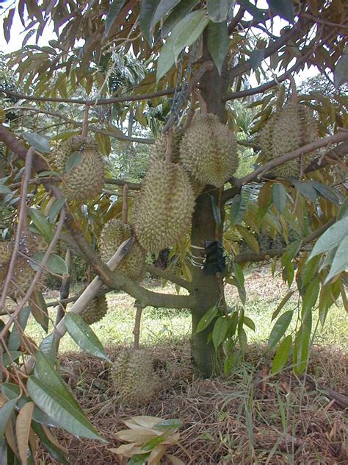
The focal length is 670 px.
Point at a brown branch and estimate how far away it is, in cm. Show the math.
Position in the image: (281, 250)
Edges: (236, 263), (335, 220)
Size in pixels = sqrt((335 - 236)^2 + (263 - 220)^2) = 108 px
Physical size: about 36.2 cm
Distance = focal length * physical size / size in pixels = 670 * 36.2 / 108 = 224.6 cm
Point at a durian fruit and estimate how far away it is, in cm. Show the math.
Position in the image: (163, 207)
Edges: (154, 252), (171, 162)
Size in pixels = sqrt((171 - 154)^2 + (252 - 162)^2) = 92 px
Physical size: about 25.9 cm
Distance = focal length * physical size / size in pixels = 670 * 25.9 / 92 = 188.6 cm
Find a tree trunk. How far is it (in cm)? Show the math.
Position in the image: (205, 232)
Edges: (203, 376), (205, 40)
Size in pixels = sqrt((205 - 203)^2 + (376 - 40)^2) = 336 px
Physical size: about 113.4 cm
Distance = focal length * physical size / size in pixels = 670 * 113.4 / 336 = 226.1 cm
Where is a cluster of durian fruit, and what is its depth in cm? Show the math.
Position in the image: (289, 137)
Edges: (280, 176), (296, 103)
Size in pixels = sqrt((296 - 280)^2 + (176 - 103)^2) = 75 px
Physical size: about 22.2 cm
Distance = focal length * physical size / size in pixels = 670 * 22.2 / 75 = 198.3 cm
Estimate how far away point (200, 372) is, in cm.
228.4
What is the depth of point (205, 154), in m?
1.904
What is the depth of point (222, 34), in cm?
149.5
